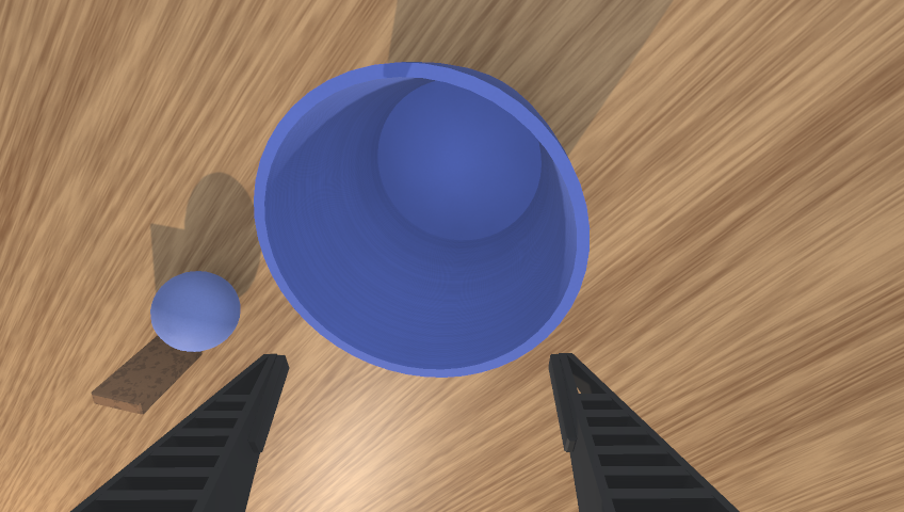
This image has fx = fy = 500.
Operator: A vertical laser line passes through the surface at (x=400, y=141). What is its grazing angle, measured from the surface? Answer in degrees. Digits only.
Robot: 90
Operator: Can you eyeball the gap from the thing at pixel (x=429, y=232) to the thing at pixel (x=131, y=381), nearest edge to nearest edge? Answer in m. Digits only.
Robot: 0.15
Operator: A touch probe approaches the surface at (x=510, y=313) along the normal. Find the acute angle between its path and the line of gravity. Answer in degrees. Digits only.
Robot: 83
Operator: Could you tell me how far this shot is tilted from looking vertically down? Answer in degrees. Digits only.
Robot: 29
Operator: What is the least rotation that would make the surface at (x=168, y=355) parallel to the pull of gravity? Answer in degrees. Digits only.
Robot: 0
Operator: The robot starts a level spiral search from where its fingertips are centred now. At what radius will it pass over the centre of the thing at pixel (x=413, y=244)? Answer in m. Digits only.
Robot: 0.02
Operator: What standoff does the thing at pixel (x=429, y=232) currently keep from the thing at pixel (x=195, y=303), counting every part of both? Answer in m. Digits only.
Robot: 0.09
